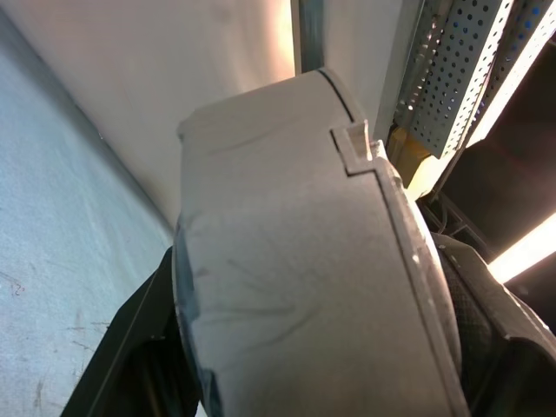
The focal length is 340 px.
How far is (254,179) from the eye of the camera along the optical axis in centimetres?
6.7

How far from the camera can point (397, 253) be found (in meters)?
0.061

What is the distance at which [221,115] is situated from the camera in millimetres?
78

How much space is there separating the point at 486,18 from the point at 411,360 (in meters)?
0.783

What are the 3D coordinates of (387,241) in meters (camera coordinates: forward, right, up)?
(0.062, 0.020, -0.006)

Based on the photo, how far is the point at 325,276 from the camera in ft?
0.201

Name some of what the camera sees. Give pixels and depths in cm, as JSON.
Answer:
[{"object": "housing", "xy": [295, 286], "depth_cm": 6.1}]

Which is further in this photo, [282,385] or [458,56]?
[458,56]

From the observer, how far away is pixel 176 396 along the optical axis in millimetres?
68

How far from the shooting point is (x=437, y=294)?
62 mm

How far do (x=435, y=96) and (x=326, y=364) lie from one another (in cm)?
87.4

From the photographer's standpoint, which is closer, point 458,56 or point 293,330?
point 293,330

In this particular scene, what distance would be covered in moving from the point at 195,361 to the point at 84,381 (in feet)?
0.065

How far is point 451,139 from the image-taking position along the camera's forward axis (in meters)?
0.830

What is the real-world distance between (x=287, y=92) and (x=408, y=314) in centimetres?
5.2

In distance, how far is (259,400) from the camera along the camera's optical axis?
0.193 ft

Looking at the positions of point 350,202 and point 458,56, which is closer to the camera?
point 350,202

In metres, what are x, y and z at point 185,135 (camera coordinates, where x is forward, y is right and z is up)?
(0.078, -0.021, 0.017)
